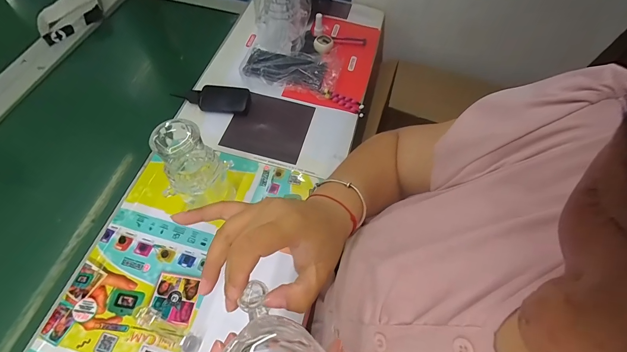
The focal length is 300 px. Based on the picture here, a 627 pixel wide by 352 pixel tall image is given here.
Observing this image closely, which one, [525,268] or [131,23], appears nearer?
[525,268]

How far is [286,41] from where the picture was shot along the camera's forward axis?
0.644m

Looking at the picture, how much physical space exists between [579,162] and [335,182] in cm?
19.9

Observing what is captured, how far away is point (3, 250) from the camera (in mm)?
700

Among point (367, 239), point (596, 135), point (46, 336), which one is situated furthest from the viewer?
point (46, 336)

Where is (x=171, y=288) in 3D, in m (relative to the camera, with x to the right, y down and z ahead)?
(-0.202, 0.160, 0.424)

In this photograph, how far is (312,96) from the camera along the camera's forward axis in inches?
23.48

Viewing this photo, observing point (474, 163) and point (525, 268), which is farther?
point (474, 163)

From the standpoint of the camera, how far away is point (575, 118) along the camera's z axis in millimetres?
208

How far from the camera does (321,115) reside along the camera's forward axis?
0.599m

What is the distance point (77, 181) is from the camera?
818 millimetres

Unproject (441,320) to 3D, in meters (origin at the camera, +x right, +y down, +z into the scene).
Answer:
(0.100, 0.113, 0.233)

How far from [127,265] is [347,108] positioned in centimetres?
46.0

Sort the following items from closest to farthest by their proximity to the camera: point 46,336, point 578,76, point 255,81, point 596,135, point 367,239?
point 596,135, point 578,76, point 367,239, point 46,336, point 255,81

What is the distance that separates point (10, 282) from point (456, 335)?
0.962m

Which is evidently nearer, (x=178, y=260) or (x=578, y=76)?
(x=578, y=76)

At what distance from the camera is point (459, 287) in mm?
229

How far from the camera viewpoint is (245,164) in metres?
0.525

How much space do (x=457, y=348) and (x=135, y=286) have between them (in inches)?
16.26

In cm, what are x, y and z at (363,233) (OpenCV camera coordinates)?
(5.5, 6.3, 32.7)

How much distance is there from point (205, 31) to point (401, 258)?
2.441ft

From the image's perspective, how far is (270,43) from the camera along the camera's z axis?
0.650 metres

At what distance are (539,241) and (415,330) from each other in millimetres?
117
